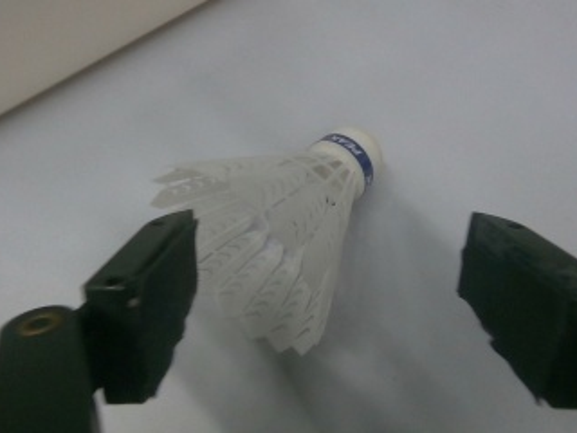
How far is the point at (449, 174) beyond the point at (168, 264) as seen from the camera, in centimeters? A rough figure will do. 9
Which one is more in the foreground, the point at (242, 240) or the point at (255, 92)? point at (242, 240)
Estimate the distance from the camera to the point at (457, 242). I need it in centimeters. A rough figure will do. 15
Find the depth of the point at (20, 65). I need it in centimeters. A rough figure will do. 15
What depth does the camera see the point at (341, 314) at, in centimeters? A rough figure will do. 14
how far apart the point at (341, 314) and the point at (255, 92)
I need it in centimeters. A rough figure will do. 10
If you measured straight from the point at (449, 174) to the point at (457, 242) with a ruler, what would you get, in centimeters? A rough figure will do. 3
